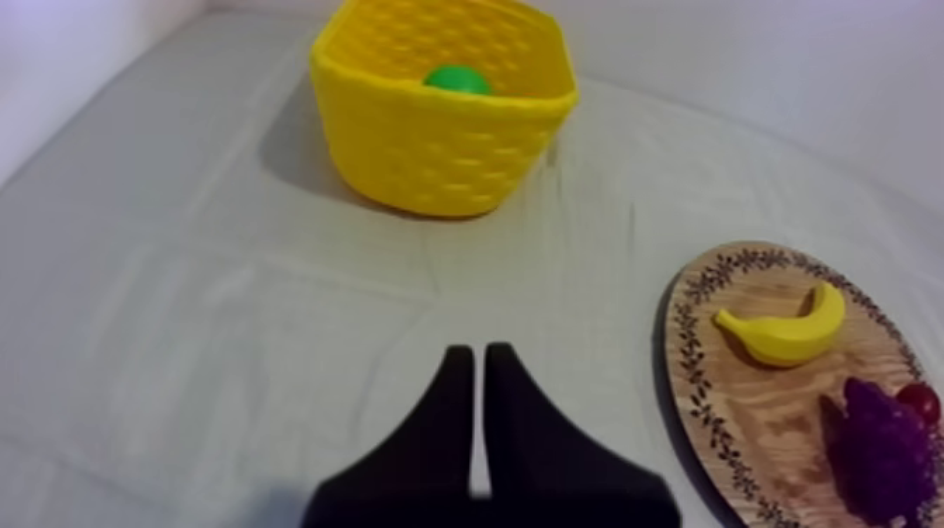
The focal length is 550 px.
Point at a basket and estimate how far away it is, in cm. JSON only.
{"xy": [434, 139], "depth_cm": 35.4}
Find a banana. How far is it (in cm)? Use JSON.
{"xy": [787, 330], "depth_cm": 36.4}
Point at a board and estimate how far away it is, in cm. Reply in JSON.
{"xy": [694, 367], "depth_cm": 35.7}
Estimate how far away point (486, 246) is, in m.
0.425
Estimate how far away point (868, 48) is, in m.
0.562
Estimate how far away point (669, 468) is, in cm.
30.6
